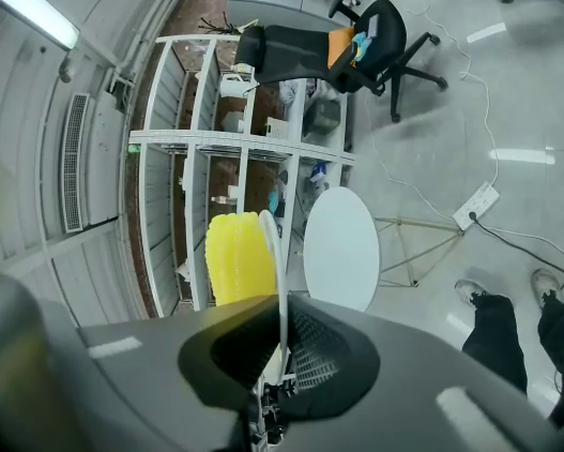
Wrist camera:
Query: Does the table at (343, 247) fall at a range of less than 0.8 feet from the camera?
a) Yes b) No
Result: b) No
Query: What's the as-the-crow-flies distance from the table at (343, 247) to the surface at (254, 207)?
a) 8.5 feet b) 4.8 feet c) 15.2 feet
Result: b) 4.8 feet
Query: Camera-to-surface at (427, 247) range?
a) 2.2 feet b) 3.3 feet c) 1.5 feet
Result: a) 2.2 feet
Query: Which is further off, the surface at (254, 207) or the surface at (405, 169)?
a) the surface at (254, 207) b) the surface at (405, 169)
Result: a) the surface at (254, 207)
